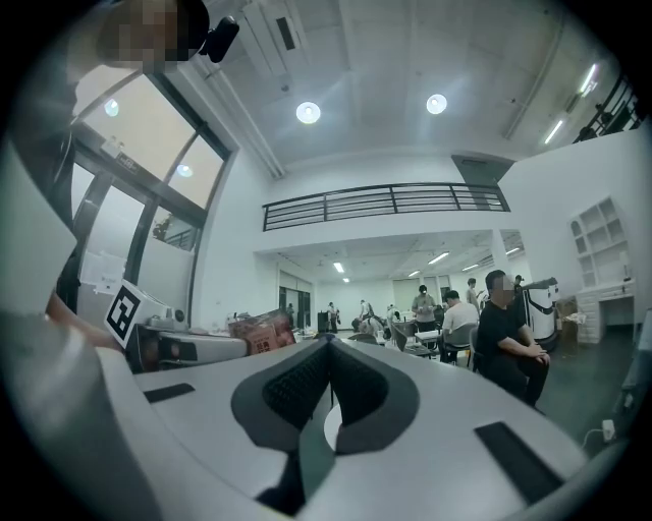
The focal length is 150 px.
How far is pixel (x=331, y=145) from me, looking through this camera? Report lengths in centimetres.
354.2
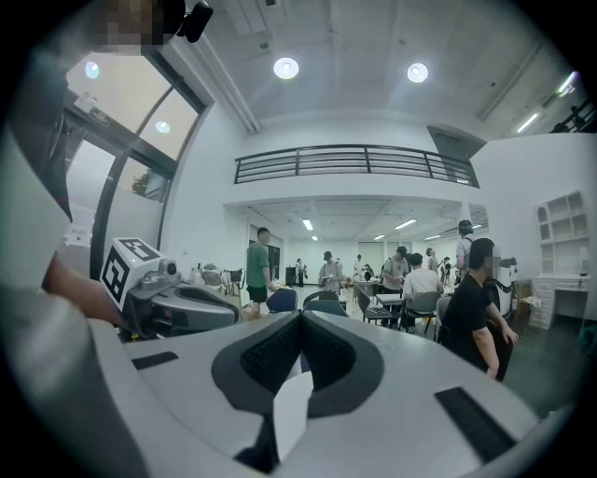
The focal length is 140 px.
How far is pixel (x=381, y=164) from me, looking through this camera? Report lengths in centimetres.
265.6
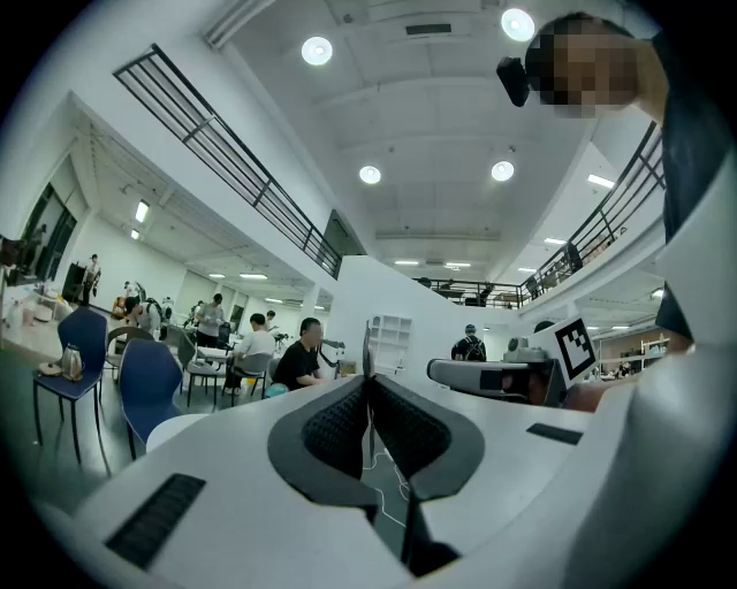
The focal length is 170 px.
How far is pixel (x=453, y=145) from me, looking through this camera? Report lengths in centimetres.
356.3
